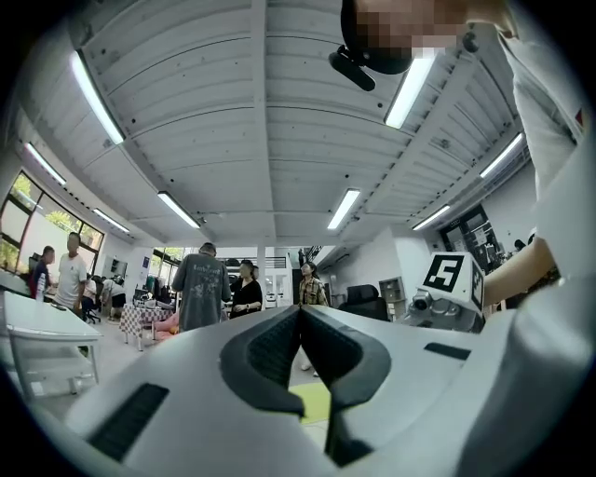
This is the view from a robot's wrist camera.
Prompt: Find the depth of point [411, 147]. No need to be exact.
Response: 58 inches.

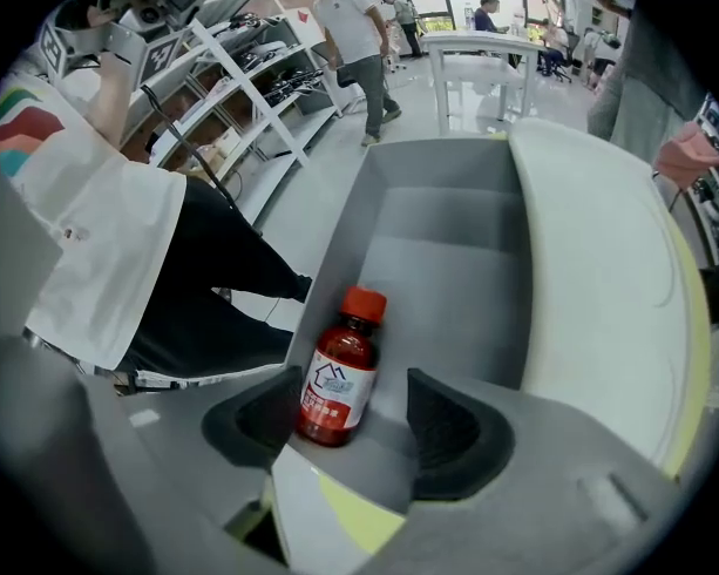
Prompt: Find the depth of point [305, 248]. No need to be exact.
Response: 54 inches.

